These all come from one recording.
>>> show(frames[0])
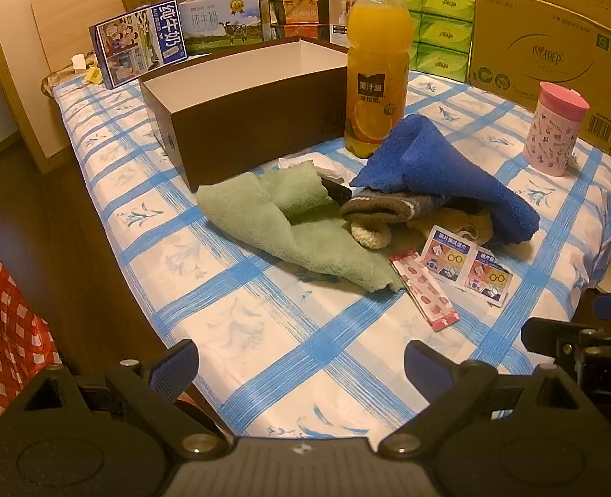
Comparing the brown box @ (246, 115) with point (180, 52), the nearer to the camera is the brown box @ (246, 115).
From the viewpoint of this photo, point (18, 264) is 1107 millimetres away.
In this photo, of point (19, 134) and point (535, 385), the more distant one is point (19, 134).
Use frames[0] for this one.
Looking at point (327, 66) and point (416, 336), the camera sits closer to point (416, 336).
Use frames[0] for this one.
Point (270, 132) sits 457 millimetres from the camera.
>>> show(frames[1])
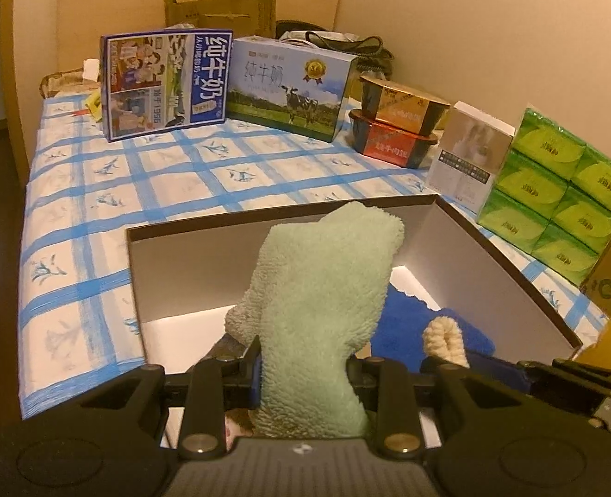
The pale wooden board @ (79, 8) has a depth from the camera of 855 millimetres.
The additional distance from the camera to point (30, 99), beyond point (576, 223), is 500 millimetres.
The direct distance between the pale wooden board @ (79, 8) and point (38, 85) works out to 362 millimetres.
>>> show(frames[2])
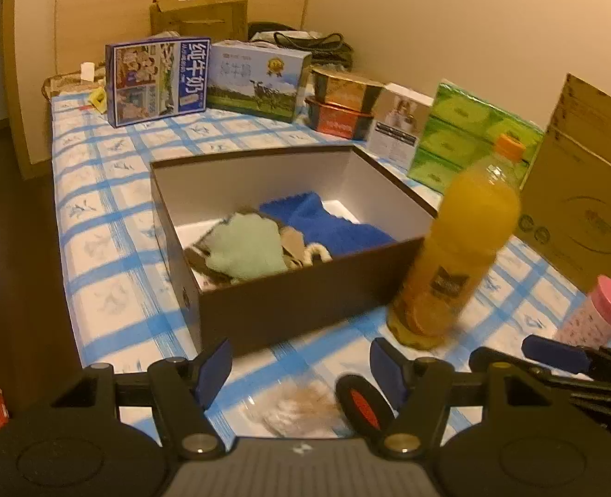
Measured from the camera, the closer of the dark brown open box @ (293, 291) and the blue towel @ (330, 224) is the dark brown open box.
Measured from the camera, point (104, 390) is 74 millimetres away.
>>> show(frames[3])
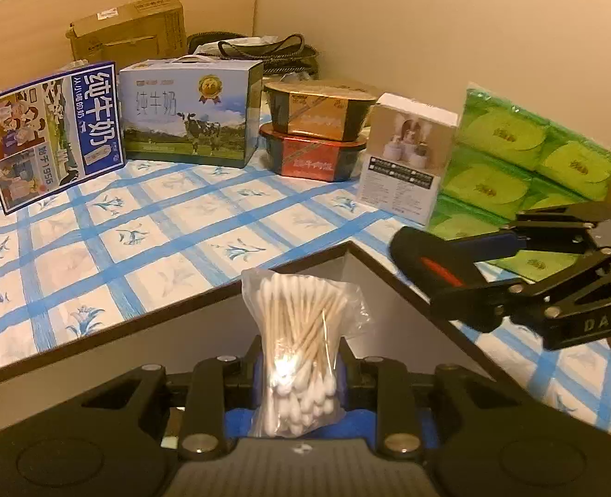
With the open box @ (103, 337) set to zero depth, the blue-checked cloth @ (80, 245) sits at 236 millimetres.
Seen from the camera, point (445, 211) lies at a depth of 503 millimetres.
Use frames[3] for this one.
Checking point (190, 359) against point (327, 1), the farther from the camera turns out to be point (327, 1).
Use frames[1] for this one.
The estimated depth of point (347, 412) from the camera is 105 millimetres.
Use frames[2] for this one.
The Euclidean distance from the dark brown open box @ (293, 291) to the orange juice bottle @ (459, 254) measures 175 millimetres.
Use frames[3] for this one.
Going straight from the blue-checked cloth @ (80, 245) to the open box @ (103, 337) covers 315 millimetres.
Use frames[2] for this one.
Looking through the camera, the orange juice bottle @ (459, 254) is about 333 millimetres away.
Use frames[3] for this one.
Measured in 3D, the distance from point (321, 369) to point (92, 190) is 599 millimetres.
